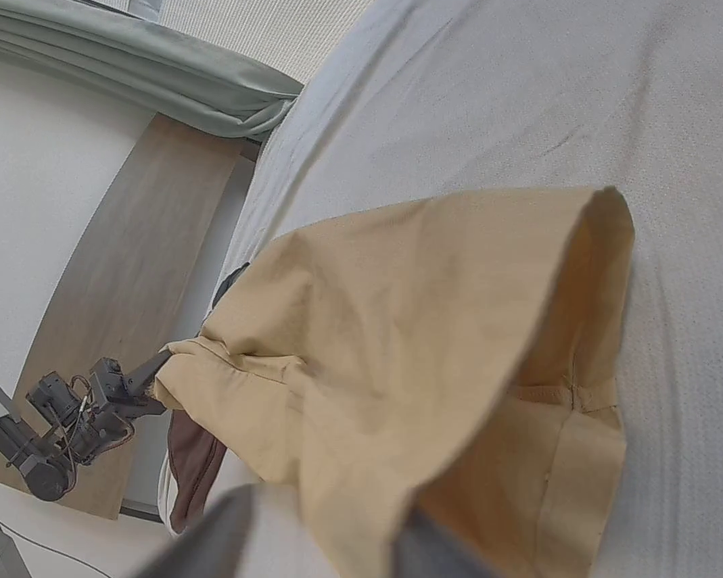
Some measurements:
In camera coordinates, the point at (449, 41) has a depth of 36 cm.
Straight-line distance, the point at (493, 22) to the point at (510, 141): 18 cm.
For the point at (510, 141) versus the point at (66, 396), closer to the camera is the point at (510, 141).
Of the point at (613, 412) and the point at (493, 22), the one farther from the camera is the point at (493, 22).
The distance from the point at (351, 109) to the point at (133, 480) is 109 cm.
Measured from the camera, the point at (133, 480) is 79 cm away.
distance from the point at (66, 396) to the point at (449, 41) is roughly 65 cm
